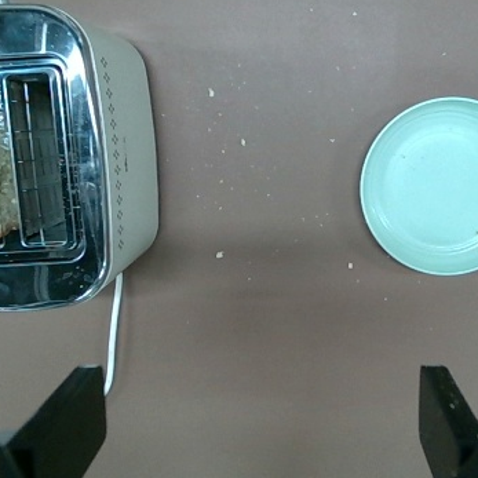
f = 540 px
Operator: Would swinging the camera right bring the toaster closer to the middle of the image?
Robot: No
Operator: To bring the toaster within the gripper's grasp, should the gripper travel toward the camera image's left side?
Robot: Yes
